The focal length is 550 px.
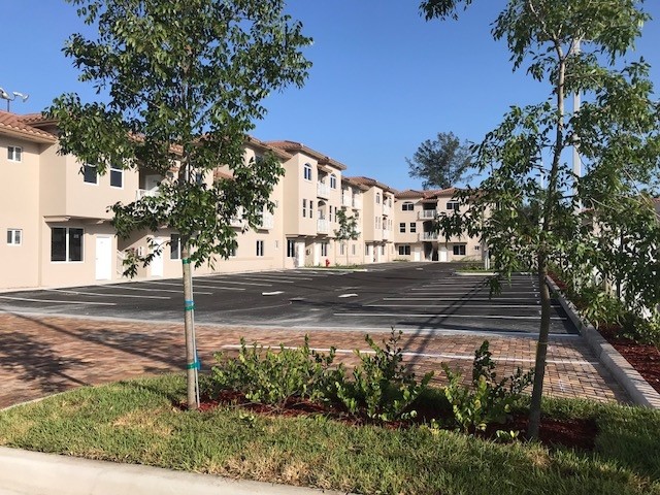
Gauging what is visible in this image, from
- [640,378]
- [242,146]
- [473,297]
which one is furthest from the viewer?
[473,297]

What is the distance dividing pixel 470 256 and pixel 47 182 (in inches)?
2191

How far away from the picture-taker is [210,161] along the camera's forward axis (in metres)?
4.89

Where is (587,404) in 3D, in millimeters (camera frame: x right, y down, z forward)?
(2489, 1521, 5281)

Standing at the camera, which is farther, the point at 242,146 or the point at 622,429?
the point at 242,146

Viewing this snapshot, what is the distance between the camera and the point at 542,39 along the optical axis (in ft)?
14.5

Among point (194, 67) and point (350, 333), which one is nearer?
point (194, 67)

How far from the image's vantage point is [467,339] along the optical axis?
9.95m

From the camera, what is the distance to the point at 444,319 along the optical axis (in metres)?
12.9

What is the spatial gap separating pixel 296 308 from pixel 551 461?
1192cm

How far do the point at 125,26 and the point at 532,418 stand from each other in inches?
181

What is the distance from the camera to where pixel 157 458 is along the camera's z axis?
403cm

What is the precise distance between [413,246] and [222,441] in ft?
230

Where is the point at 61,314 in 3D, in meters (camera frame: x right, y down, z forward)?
(-6.89, 1.71, 14.00)

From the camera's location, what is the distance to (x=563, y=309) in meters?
14.6

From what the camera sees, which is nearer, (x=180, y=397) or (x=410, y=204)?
(x=180, y=397)

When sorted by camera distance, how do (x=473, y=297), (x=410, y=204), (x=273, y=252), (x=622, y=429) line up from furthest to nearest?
(x=410, y=204)
(x=273, y=252)
(x=473, y=297)
(x=622, y=429)

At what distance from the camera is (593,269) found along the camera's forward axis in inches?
152

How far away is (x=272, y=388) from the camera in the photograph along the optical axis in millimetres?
5121

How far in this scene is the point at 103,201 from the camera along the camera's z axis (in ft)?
78.4

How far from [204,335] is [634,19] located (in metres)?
8.82

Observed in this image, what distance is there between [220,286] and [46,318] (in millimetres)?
10942

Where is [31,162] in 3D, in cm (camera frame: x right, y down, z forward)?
(-1196, -341, 2188)
